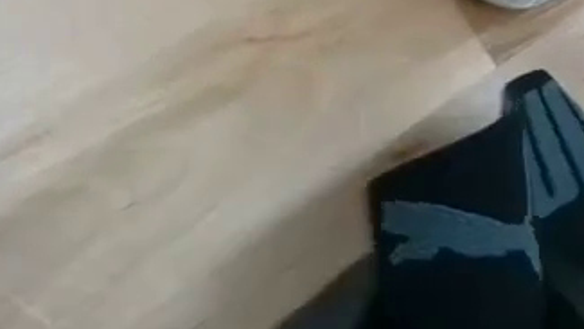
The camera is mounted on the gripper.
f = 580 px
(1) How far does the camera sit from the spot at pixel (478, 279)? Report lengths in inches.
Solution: 3.3 inches.
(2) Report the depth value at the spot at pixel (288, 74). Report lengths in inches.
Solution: 5.4 inches.
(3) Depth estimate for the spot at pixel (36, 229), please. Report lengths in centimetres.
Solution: 11.1 centimetres.
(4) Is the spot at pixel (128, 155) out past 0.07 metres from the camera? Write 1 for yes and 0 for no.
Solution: 1
